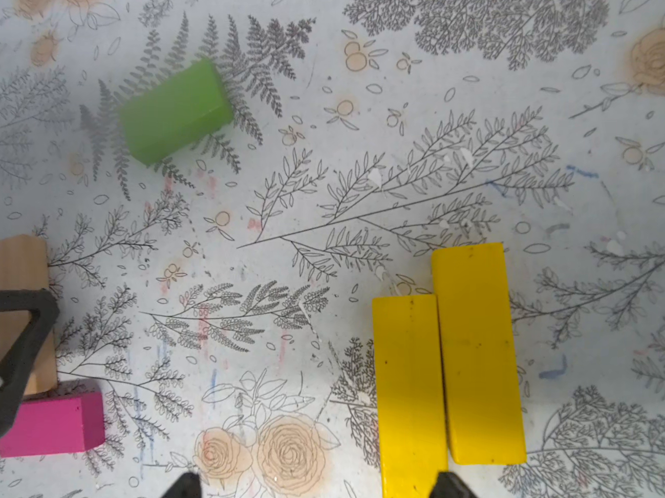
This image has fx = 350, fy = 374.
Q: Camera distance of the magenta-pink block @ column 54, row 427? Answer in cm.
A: 19.4 cm from the camera.
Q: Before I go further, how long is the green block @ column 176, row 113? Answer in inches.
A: My estimate is 2.5 in.
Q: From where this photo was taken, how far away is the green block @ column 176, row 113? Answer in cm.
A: The green block @ column 176, row 113 sits about 19.2 cm away.
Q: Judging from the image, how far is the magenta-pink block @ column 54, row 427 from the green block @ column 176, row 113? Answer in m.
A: About 0.179 m.
